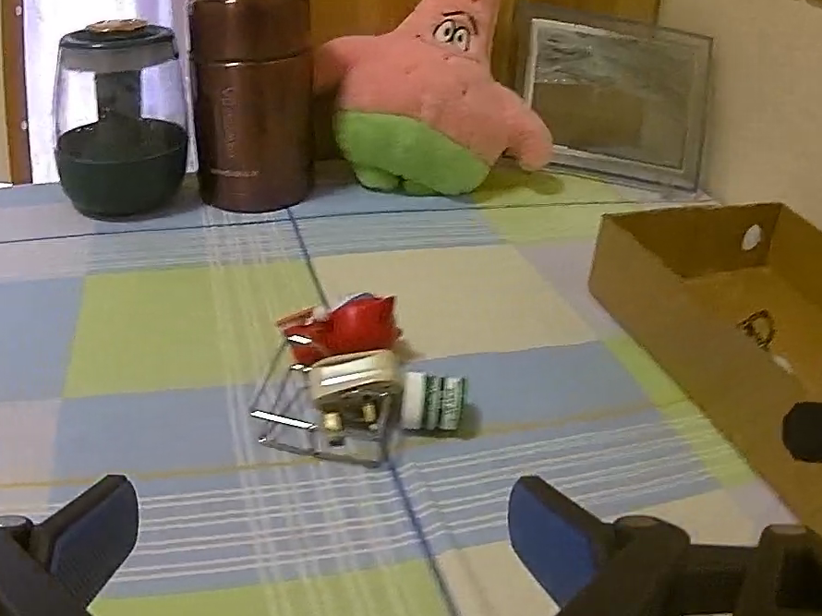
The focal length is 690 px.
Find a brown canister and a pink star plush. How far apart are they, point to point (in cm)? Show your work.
Brown canister: pixel (253, 98), depth ~ 56.2 cm
Pink star plush: pixel (433, 86), depth ~ 56.9 cm
Difference across the image ~ 15.5 cm
Depth difference = 56.9 - 56.2 = 0.7 cm
Straight-line distance = sqrt(difference across the image**2 + depth difference**2) = sqrt(15.5**2 + 0.7**2) = 15.5 cm
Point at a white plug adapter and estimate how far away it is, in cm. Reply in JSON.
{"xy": [349, 380], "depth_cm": 36.0}
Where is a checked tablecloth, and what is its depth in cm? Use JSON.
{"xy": [161, 333], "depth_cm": 45.0}
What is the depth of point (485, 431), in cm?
37.6
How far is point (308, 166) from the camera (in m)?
0.626
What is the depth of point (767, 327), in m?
0.455
